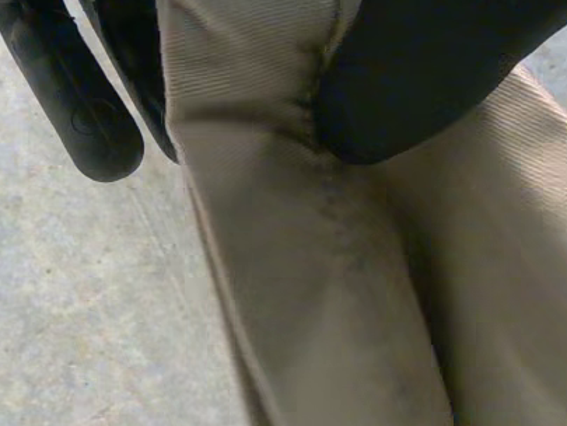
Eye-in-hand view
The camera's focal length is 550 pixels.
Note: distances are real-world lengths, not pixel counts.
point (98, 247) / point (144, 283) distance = 7.1 centimetres
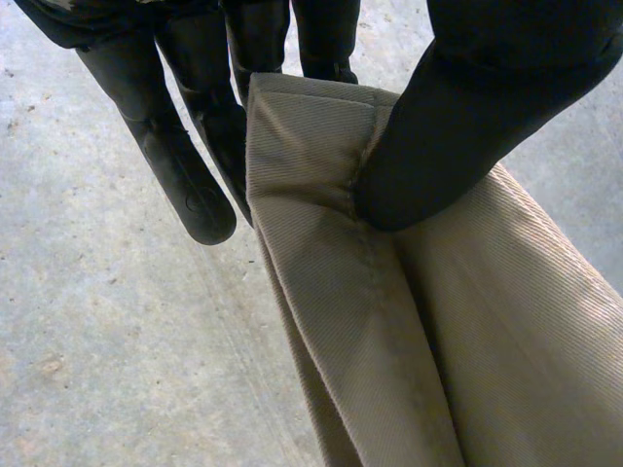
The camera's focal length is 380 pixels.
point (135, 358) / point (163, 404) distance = 8.3 centimetres
